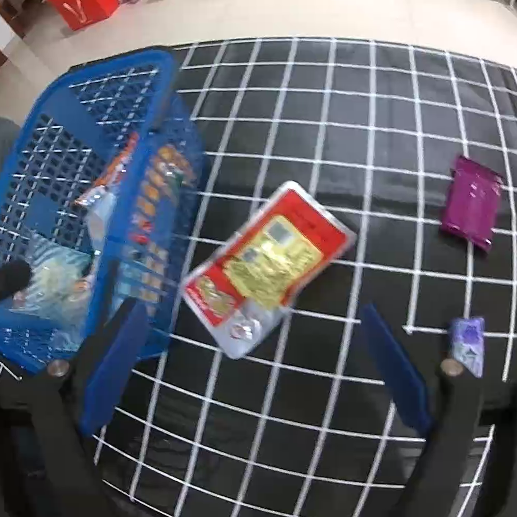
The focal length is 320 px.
> Turn the image a quarter turn anticlockwise: which of the red packet at (245, 289) or the purple bar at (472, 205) is then nearer the left-hand edge?
The purple bar.
> Which has fewer pixel columns between it and the image's left edge: the purple bar or the red packet at (245, 289)?
The red packet.
> If you sort the purple bar and the red packet at (245, 289) by negative x ascending, which is at index 0, the red packet at (245, 289) or the purple bar?
The purple bar.
> Calling sorted(objects, key=lambda o: o.y) on pixel coordinates with y pointing down, which is last, the red packet at (245, 289) or the purple bar?
The red packet.
